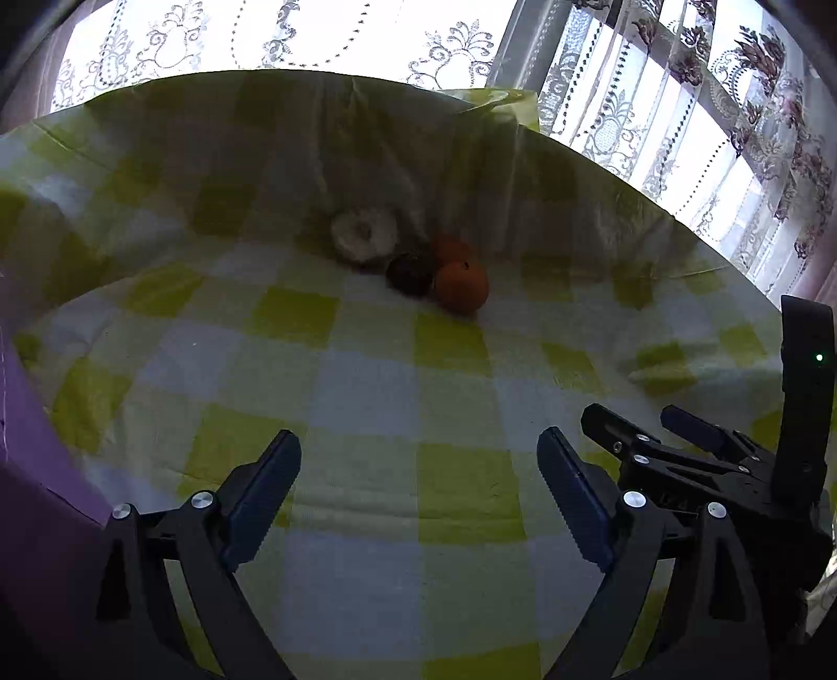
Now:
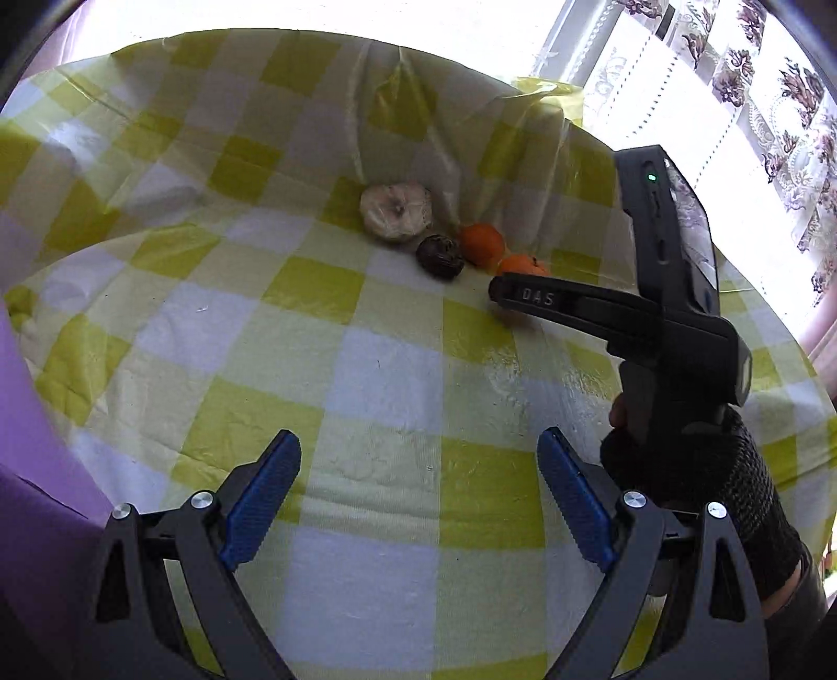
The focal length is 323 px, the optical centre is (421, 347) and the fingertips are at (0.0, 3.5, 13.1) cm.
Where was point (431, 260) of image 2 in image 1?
[402, 279]
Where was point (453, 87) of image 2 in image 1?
[407, 108]
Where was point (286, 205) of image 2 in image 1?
[263, 239]
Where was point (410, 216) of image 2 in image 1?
[378, 238]
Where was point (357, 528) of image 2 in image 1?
[345, 529]
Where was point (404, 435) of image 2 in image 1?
[384, 442]
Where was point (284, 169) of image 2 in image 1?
[258, 205]
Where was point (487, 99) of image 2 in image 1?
[441, 116]
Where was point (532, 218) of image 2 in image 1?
[498, 225]
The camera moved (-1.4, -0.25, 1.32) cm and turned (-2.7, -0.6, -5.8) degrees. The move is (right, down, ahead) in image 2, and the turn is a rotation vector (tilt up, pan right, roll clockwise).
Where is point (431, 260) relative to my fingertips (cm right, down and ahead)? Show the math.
Match in image 1: (402, 279)
Lens distortion: small
With the camera's turn undone = (402, 279) rotated by (2.7, 0.6, 5.8) degrees = (413, 262)
Shift in x = 413 - 431 = -18 px
Pixels from centre = 413 - 421 = -8 px
Depth = (focal length * move right - pixels from centre * move ahead) / shift = (323 * (-1.4) - (-8) * 1.32) / (-18) = (-452.2 - (-10.56)) / (-18) = -441.64 / (-18) = 24.5 cm
Right of the camera = (x - centre x) * depth / focal length = (431 - 421) * 24.5 / 323 = 0.8 cm
Down from the camera = (y - centre y) * depth / focal length = (260 - 347) * 24.5 / 323 = -6.6 cm
From the fingertips = (right, down, depth) - fingertips = (0.8, -6.6, 24.5) - (0.0, 3.5, 13.1) = (0.8, -10.1, 11.4) cm
Between the fingers? no
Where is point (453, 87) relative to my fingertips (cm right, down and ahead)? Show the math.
Match in image 1: (407, 108)
Lens distortion: too large to triangulate
Depth by eye: about 20.4 cm
Right of the camera: about 2.7 cm
Down from the camera: about -21.7 cm
From the fingertips = (right, down, depth) - fingertips = (2.7, -21.7, 20.4) - (0.0, 3.5, 13.1) = (2.7, -25.2, 7.3) cm
Between the fingers? no
